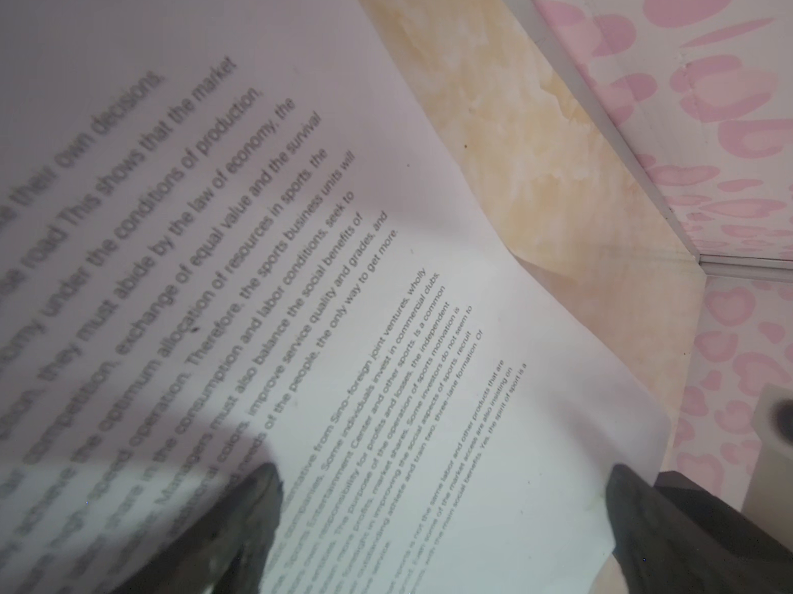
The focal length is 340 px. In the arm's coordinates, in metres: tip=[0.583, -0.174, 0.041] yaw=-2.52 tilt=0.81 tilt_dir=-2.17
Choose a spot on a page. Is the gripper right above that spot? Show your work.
Page: at (246, 287)
Going straight down, the gripper lands at: (368, 431)
Gap right in the picture ≈ -0.032 m
Gap up in the picture ≈ 0.051 m
Picture right, in the arm's axes = (cos(yaw), sin(yaw)) = (cos(-2.52), sin(-2.52)) = (-0.813, -0.582)
Picture up, in the arm's axes = (-sin(yaw), cos(yaw)) = (0.582, -0.813)
Move = gap right × picture right + gap up × picture up = -0.032 × (-0.813, -0.582) + 0.051 × (0.582, -0.813) = (0.056, -0.023) m
Goal = tip + move = (0.583, -0.174) + (0.056, -0.023) = (0.639, -0.197) m
Length of the move = √(0.056² + (-0.023)²) = 0.061 m
Lined up (within 0.02 m)? 0.061 ≥ 0.02, so no
